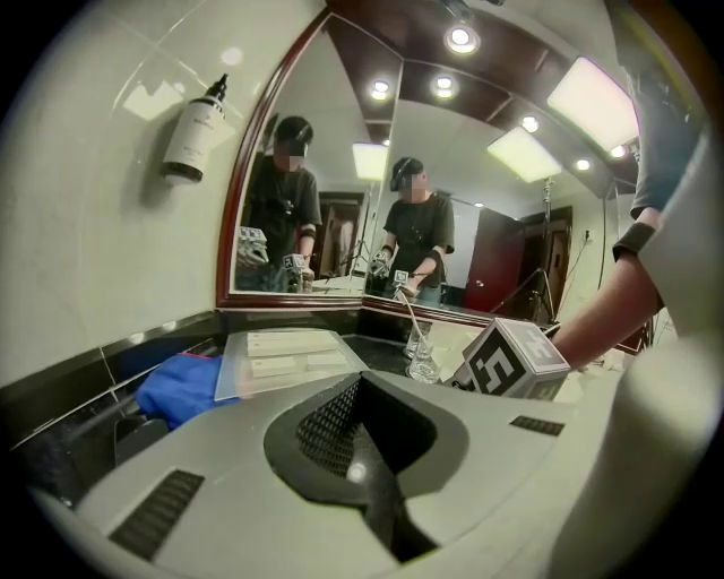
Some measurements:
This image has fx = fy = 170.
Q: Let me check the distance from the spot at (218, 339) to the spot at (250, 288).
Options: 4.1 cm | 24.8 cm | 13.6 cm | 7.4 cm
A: 13.6 cm
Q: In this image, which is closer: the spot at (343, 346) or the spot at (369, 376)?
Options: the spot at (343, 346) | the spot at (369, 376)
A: the spot at (369, 376)
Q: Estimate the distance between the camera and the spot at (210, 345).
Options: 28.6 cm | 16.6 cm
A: 28.6 cm
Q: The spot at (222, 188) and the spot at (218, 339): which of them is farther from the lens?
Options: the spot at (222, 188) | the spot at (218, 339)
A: the spot at (218, 339)
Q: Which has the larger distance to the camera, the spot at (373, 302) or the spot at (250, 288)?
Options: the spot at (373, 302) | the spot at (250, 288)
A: the spot at (373, 302)
